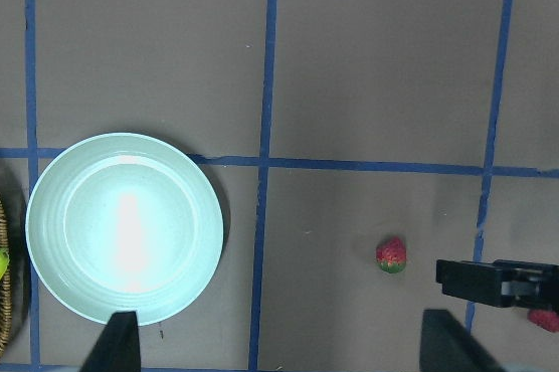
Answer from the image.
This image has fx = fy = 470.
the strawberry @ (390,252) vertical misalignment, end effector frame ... 0.076 meters down
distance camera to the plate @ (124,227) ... 0.486 meters
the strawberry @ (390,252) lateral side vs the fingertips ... Right
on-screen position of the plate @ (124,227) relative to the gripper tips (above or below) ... Above
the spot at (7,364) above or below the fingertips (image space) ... Below
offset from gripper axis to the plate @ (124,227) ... 0.144 meters left, then 0.050 meters down
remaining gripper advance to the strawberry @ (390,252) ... 0.320 meters
